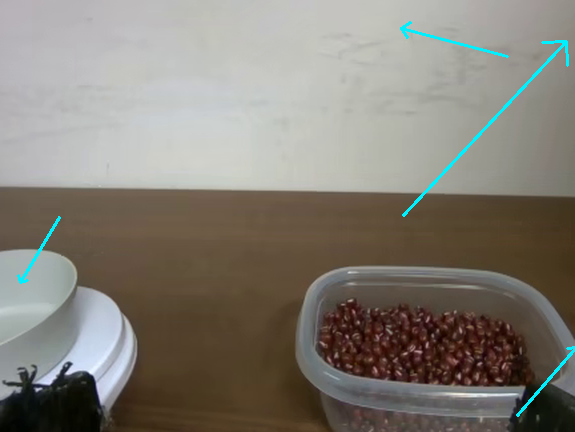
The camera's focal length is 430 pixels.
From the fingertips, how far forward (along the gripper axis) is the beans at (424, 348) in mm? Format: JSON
{"value_mm": 152}
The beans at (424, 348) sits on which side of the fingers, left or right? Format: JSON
{"value": "right"}
